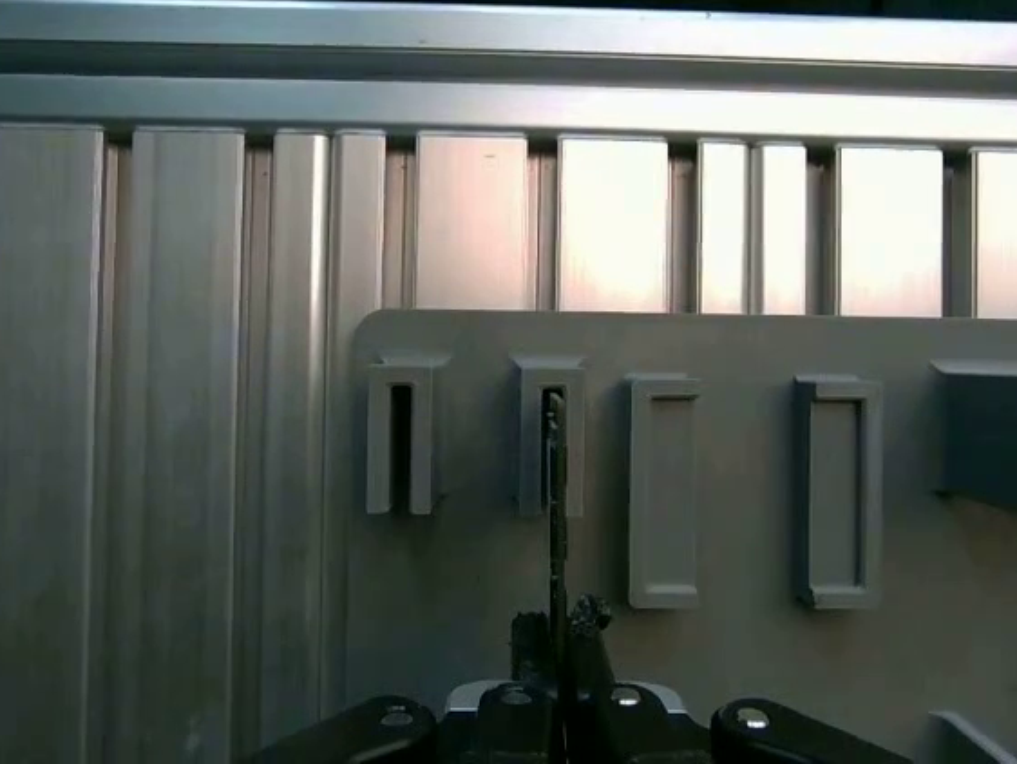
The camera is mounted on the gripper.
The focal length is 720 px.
[request] If the box drawn around the narrow slotted block at (663,401) is expanded until it covers the slotted fixture block at (402,382) too, which vertical edge of the box stays where it was, the right or left one?
[reply] right
[request] If the slotted fixture block at (402,382) should be pushed away from the narrow slotted block at (663,401), do the fingers go on its right or left side in the camera image?
[reply] right
